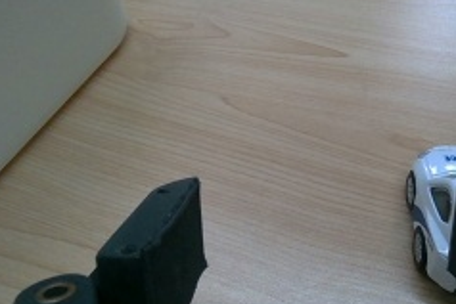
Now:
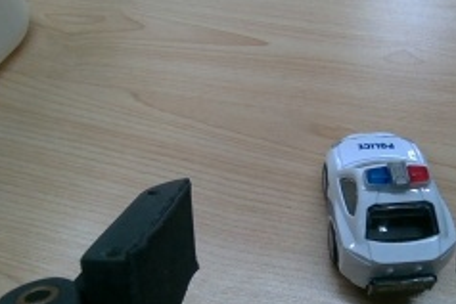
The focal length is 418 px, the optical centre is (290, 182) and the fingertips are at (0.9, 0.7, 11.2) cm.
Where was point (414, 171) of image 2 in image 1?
out of view
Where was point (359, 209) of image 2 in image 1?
[451, 217]
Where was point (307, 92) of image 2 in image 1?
[387, 104]
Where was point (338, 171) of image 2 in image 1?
[428, 180]
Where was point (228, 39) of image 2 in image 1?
[310, 49]
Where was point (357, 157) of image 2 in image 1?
[445, 168]
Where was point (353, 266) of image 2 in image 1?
[444, 271]
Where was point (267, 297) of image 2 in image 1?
[355, 294]
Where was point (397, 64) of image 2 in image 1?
out of view
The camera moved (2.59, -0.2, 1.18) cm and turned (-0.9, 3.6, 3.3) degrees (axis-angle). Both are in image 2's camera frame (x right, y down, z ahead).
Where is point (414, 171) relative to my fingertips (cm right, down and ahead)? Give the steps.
In image 1: out of view, so can't triangulate
Estimated depth ≈ 13.5 cm
Right of the camera = (x − centre x) × depth ÷ focal length = (414 − 290) × 13.5 ÷ 418 = 4.0 cm
Down from the camera = (y − centre y) × depth ÷ focal length = (171 − 182) × 13.5 ÷ 418 = -0.4 cm
From the fingertips = (right, down, depth) − fingertips = (4.0, -0.4, 13.5) − (0.9, 0.7, 11.2) = (3.1, -1.1, 2.3) cm
Would the fingertips close on that exact spot? no
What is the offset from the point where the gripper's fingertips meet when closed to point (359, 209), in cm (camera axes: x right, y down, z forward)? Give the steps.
In image 1: (451, 217)
Lens distortion: small
With the camera's turn undone = (451, 217) rotated by (0.9, -3.6, -3.3) degrees = (423, 201)
Parallax in x = 423 − 359 = 64 px
Pixels from centre = 423 − 290 = 133 px
Depth = (focal length × move right − pixels from centre × move ahead) ÷ parallax = (418 × 2.59 − 133 × 1.18) ÷ 64 = (1082.62 − 156.94) ÷ 64 = 925.68 ÷ 64 = 14.5 cm
Right of the camera = (x − centre x) × depth ÷ focal length = (359 − 290) × 14.5 ÷ 418 = 2.4 cm
Down from the camera = (y − centre y) × depth ÷ focal length = (209 − 182) × 14.5 ÷ 418 = 0.9 cm
From the fingertips = (right, down, depth) − fingertips = (2.4, 0.9, 14.5) − (0.9, 0.7, 11.2) = (1.5, 0.2, 3.3) cm
Would the fingertips close on that exact spot? no
